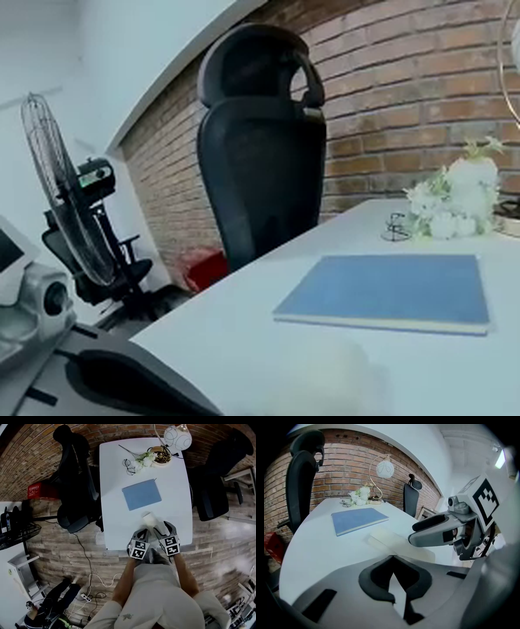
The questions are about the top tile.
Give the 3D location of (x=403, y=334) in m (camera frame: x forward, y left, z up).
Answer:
(0.178, -0.116, -0.102)

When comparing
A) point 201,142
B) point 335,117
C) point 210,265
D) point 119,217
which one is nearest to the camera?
point 201,142

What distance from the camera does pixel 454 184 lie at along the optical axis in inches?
12.80

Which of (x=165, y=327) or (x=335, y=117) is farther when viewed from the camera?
(x=335, y=117)

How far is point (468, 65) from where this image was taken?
49.5 cm

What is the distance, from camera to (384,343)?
17.7cm

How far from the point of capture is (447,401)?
10.3cm

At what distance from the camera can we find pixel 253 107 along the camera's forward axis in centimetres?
45.3

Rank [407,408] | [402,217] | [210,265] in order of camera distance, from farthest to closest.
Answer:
[210,265] → [402,217] → [407,408]

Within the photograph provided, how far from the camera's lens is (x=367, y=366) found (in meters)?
0.161

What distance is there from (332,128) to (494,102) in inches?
18.35

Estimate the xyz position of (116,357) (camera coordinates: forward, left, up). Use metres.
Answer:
(0.137, 0.088, -0.076)

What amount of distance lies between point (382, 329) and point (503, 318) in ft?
0.367

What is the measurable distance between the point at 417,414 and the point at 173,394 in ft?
0.482

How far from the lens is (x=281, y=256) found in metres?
0.465

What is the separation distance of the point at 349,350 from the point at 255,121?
381mm

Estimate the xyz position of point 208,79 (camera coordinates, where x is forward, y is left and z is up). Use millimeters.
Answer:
(493, 96, 224)

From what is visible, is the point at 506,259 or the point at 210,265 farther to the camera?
the point at 210,265

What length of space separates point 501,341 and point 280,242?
0.484m

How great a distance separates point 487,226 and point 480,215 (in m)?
0.021

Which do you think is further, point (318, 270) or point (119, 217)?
point (119, 217)

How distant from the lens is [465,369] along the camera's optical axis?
0.388 feet

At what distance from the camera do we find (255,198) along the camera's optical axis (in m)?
0.490
